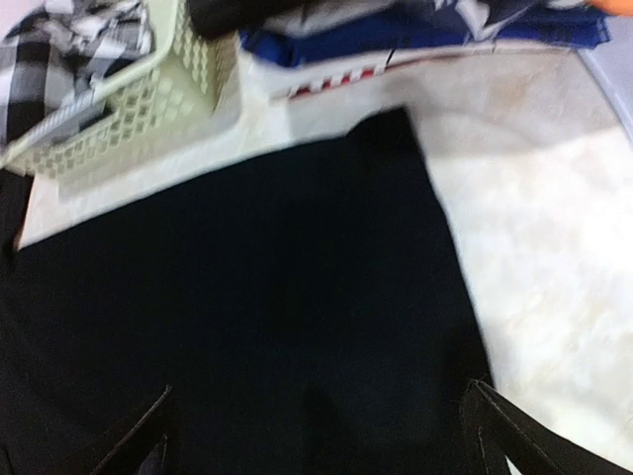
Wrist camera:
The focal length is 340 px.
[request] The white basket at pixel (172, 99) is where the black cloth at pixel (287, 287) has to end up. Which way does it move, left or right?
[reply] Left
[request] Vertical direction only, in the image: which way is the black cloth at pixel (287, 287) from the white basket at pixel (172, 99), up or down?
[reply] Down
